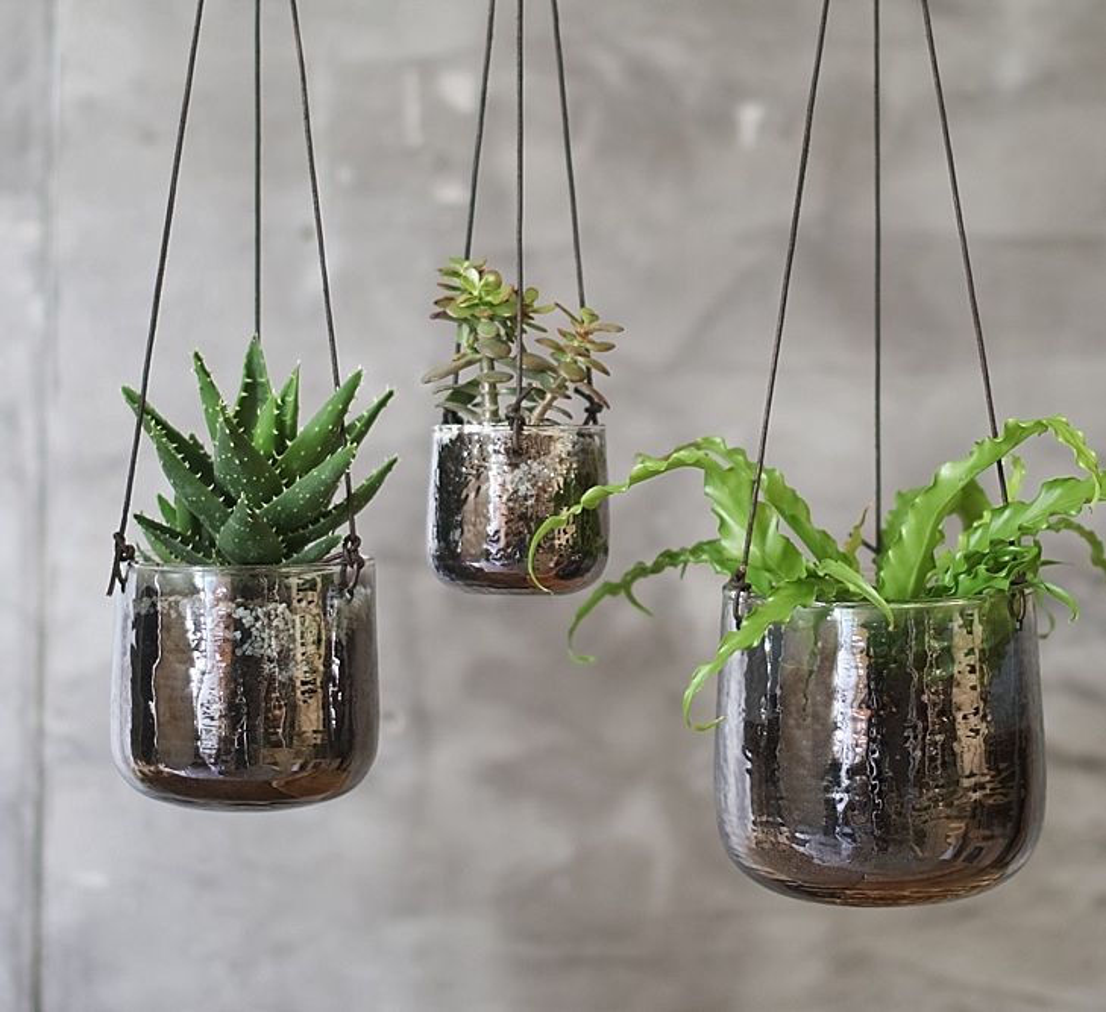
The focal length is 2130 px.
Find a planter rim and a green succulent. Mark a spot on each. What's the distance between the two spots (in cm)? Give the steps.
Planter rim: at (903, 603), depth ≈ 109.4 cm
Green succulent: at (257, 474), depth ≈ 117.4 cm
Gap across the image ≈ 35.0 cm
Depth gap = 117.4 - 109.4 = 8.0 cm
Total distance = sqrt(gap across the image^2 + depth gap^2) = sqrt(35.0^2 + 8.0^2) = 35.9 cm
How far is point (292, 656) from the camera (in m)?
1.152
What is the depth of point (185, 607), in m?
1.152
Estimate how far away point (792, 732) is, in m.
1.096
